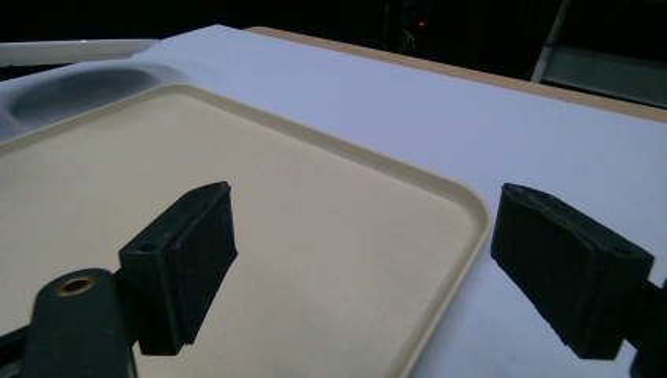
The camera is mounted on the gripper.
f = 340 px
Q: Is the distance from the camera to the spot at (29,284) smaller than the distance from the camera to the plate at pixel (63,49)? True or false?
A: True.
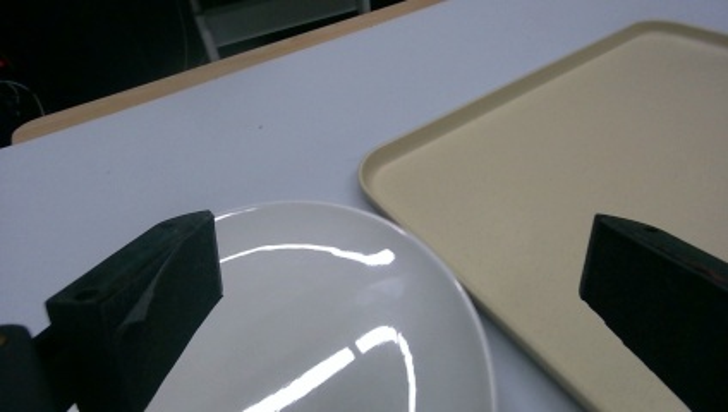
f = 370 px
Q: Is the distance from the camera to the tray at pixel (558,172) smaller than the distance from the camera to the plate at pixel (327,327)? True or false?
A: False.
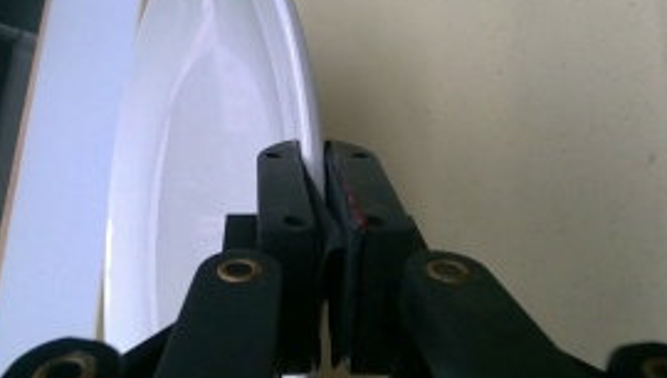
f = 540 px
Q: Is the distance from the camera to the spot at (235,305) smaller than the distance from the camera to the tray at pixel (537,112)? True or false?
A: True.
